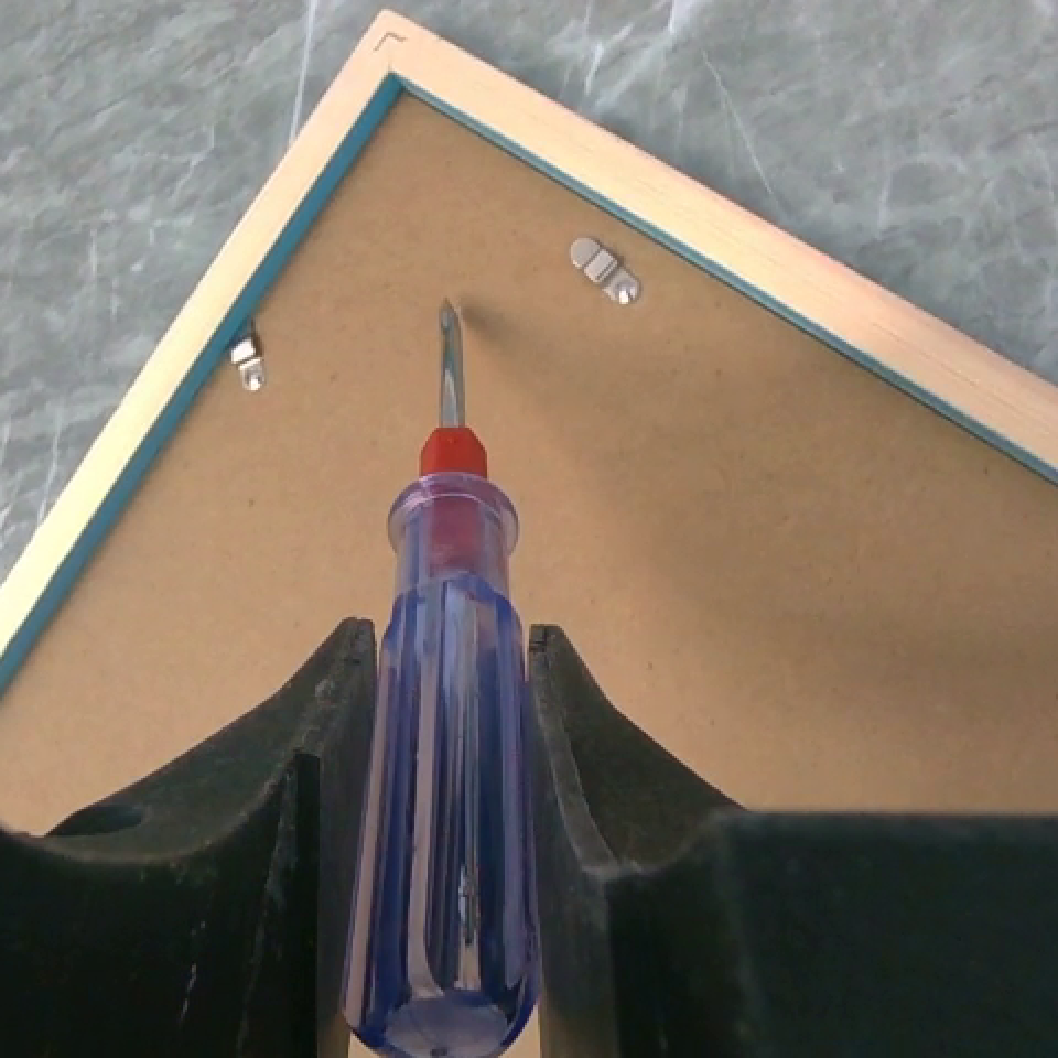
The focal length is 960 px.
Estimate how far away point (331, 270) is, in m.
0.290
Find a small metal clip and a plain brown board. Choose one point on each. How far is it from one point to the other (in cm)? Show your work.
Small metal clip: at (596, 263), depth ≈ 26.0 cm
Plain brown board: at (887, 633), depth ≈ 22.3 cm
Offset in the image plane ≈ 11.6 cm
Depth offset = 26.0 − 22.3 = 3.7 cm
Straight-line distance = √(offset in the image plane² + depth offset²) = √(11.6² + 3.7²) = 12.2 cm
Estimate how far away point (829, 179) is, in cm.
24.1
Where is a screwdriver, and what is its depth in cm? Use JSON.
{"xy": [439, 935], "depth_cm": 10.6}
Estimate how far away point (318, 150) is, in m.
0.287
